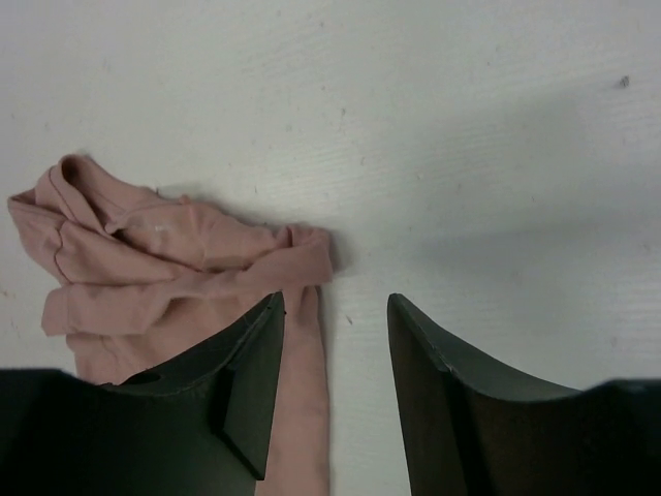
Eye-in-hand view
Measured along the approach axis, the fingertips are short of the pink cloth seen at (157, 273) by 3 inches.
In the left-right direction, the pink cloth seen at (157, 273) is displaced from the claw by 5 inches left.
